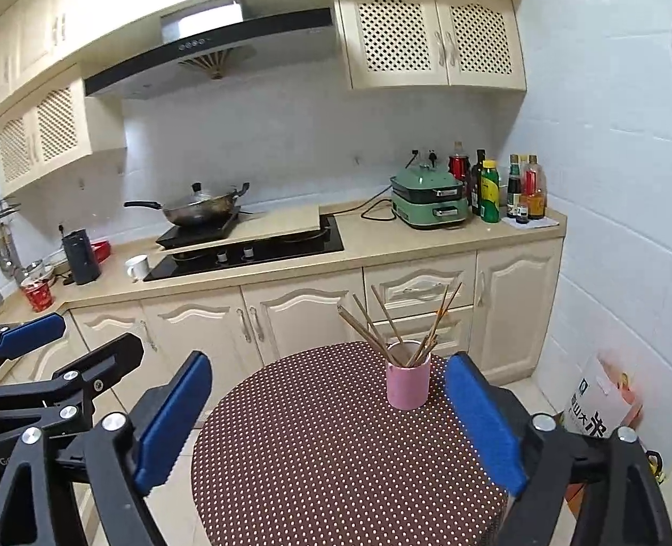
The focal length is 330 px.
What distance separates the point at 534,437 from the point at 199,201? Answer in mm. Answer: That's roughly 1217 mm.
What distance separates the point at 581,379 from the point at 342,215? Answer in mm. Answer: That's roughly 1171 mm.
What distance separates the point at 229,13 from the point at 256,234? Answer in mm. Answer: That's roughly 817 mm.
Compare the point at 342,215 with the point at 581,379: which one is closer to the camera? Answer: I'd say the point at 581,379.
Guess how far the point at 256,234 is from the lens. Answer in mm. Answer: 1124 mm or so.
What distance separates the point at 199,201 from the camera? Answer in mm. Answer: I'd say 1112 mm.
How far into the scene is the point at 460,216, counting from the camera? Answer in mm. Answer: The point at 460,216 sits about 1117 mm away.
